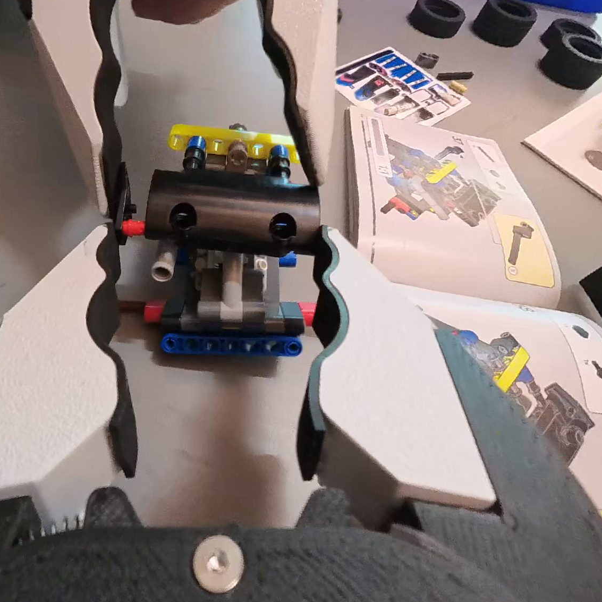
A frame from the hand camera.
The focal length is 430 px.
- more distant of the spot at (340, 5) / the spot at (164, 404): The spot at (340, 5).
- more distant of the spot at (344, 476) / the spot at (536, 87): The spot at (536, 87).
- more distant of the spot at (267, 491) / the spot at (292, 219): The spot at (267, 491).
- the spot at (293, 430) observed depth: 176 mm.
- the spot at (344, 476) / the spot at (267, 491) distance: 99 mm.
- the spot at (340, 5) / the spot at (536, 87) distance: 171 mm.
